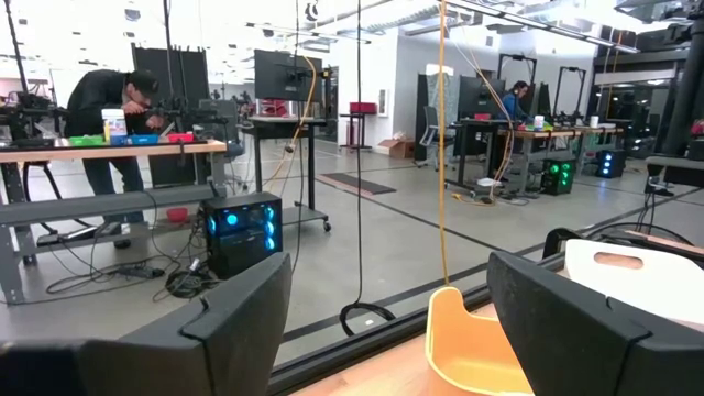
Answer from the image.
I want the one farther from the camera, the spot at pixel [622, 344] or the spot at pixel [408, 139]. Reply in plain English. From the camera's viewpoint, the farther of the spot at pixel [622, 344] and the spot at pixel [408, 139] is the spot at pixel [408, 139].
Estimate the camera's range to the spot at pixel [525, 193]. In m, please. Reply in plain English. The camera's distance to the spot at pixel [525, 193] comes out to 3.91 meters.
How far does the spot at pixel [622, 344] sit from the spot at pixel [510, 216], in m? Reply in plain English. The segment joining the spot at pixel [510, 216] and the spot at pixel [622, 344] has a length of 3.42 meters.
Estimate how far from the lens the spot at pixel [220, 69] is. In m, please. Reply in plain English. The spot at pixel [220, 69] is at a depth of 4.19 meters.
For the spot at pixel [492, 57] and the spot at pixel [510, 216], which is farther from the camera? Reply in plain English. Of the spot at pixel [492, 57] and the spot at pixel [510, 216], the camera is farther from the spot at pixel [492, 57].
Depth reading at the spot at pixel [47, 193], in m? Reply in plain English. In this image, the depth of the spot at pixel [47, 193] is roughly 2.81 meters.
